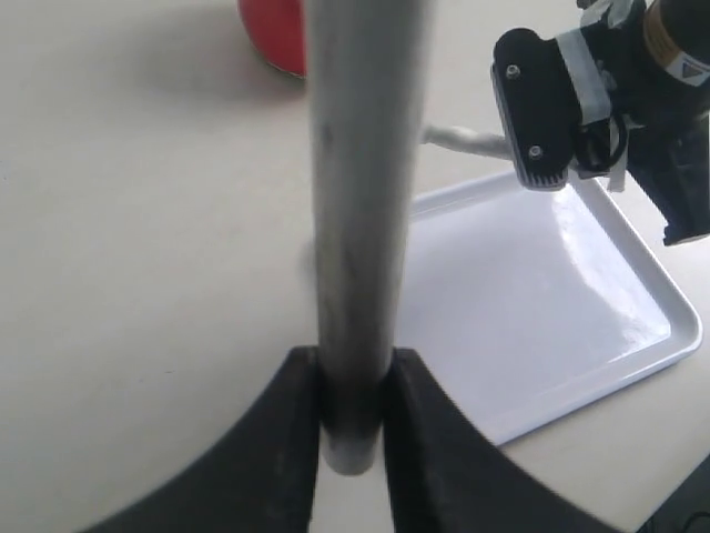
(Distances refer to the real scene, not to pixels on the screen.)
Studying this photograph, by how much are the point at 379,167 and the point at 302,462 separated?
1.80 inches

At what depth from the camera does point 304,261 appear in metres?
0.418

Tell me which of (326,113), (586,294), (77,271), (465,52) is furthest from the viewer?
(465,52)

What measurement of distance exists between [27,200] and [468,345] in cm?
34.7

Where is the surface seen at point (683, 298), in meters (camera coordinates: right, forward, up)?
(0.260, 0.433, -0.044)

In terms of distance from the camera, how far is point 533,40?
285 mm

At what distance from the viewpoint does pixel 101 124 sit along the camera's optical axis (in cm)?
45.9

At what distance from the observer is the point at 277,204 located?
440 mm

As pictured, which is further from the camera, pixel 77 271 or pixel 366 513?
pixel 77 271

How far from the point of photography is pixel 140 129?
46.1cm

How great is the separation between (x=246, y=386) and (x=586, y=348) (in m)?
0.248

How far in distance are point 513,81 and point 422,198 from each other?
0.582 ft

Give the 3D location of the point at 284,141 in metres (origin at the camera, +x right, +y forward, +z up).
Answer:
(-0.059, 0.473, 0.087)

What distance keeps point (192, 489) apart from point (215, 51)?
0.508m

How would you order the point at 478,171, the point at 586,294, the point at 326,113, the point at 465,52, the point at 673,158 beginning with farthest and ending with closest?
the point at 465,52, the point at 478,171, the point at 586,294, the point at 673,158, the point at 326,113

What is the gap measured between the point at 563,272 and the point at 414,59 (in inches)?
16.24

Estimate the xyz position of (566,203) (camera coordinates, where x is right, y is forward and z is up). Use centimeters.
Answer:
(18.4, 47.5, 3.3)

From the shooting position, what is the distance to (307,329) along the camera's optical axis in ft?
1.282

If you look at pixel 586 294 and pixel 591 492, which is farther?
pixel 586 294

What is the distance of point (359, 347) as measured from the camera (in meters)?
0.094

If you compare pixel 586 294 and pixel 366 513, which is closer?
pixel 366 513

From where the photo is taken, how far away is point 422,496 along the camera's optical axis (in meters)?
0.071

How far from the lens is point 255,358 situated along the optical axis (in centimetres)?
37.6
